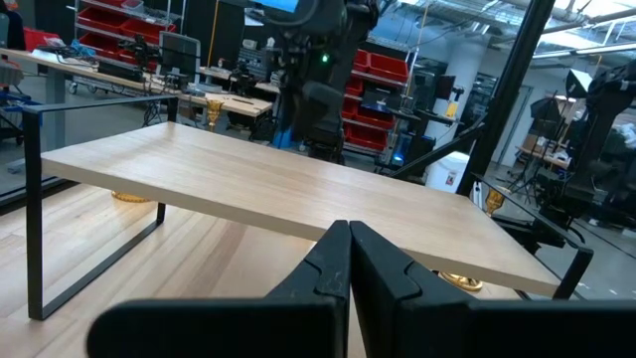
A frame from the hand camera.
- From where this photo was taken, how far away is pixel <374, 86>?
- 4.10m
- Which is further into the scene, pixel <16, 188> or pixel <371, 311>?
- pixel <16, 188>
- checking depth order, pixel <536, 141> or pixel <116, 159> nearer the camera?
- pixel <116, 159>
